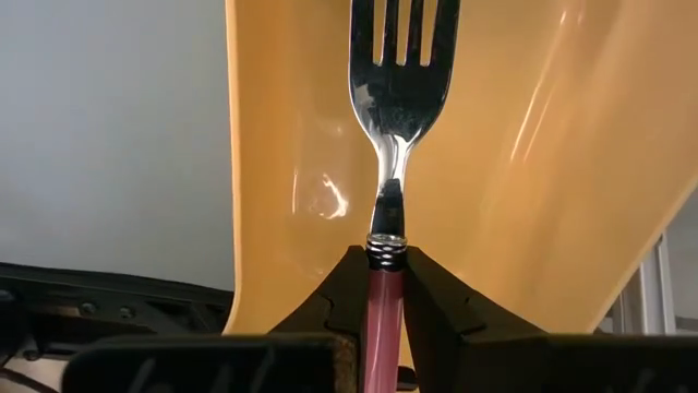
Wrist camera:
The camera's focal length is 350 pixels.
is the pink fork at pixel <398, 109> closer than 0.05m to the camera
Reply YES or NO. -> NO.
Quick check: how far is the yellow bin at pixel <524, 174> from the pink fork at pixel <398, 109> in m? -> 0.105
Work out how much farther the surface at <520, 287> lies from the camera than the surface at <617, 258> does. Answer in m. -> 0.046
Depth reading at the surface at <628, 295> in m? -> 0.196
Next: depth of the surface at <96, 320> minus depth of the surface at <41, 78>. Answer in m. -> 0.066
Depth estimate for the yellow bin at pixel <524, 174>, please. Answer in m. -> 0.173
distance from the surface at <56, 265> to the surface at <628, 295> in m? -> 0.322
What's the distance to the surface at <56, 265> from the camera position in m? -> 0.196
